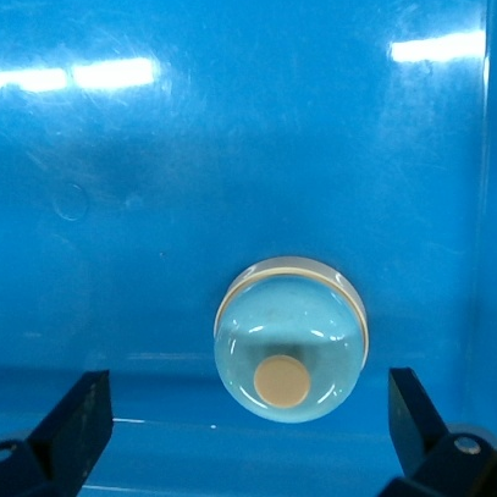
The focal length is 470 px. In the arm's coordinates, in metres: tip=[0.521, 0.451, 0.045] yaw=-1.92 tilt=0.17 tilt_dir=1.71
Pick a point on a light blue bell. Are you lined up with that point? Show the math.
Light blue bell: at (290, 336)
Spot straight below the gripper: (250, 373)
Gap right in the image: about 0.013 m
Gap up in the image: about 0.011 m
Image right, in the arm's axes = (cos(yaw), sin(yaw)) = (cos(-1.92), sin(-1.92)) = (-0.342, -0.940)
Image up, in the arm's axes = (-sin(yaw), cos(yaw)) = (0.940, -0.342)
Move = gap right * image right + gap up * image up = 0.013 * (-0.342, -0.940) + 0.011 * (0.940, -0.342) = (0.006, -0.016) m
Goal = tip + move = (0.521, 0.451) + (0.006, -0.016) = (0.527, 0.435) m
Distance to move = sqrt(0.006^2 + (-0.016)^2) = 0.017 m
Lined up (within 0.02 m)? 0.017 < 0.02, so yes
